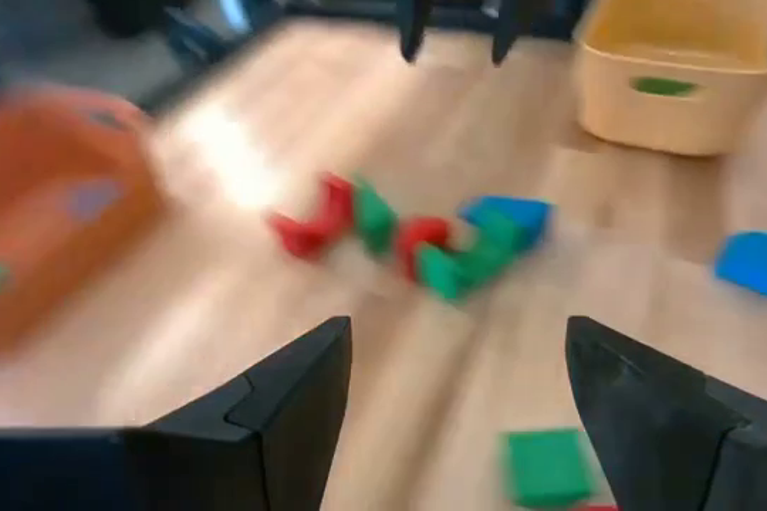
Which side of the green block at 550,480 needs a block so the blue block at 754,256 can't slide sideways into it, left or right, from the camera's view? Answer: Right
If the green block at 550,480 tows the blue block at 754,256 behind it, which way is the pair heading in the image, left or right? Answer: Left
